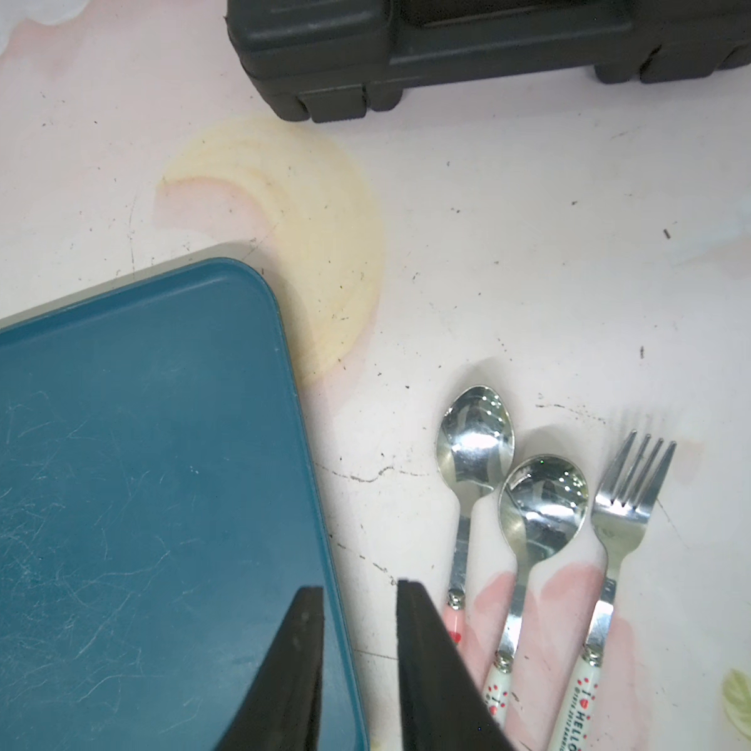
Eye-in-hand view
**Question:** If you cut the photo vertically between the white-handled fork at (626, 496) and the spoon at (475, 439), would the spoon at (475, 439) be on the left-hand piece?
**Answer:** Yes

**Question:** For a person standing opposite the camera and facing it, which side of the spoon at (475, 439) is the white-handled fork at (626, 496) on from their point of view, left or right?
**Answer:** Left

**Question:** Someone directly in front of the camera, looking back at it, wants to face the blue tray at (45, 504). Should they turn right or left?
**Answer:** Right

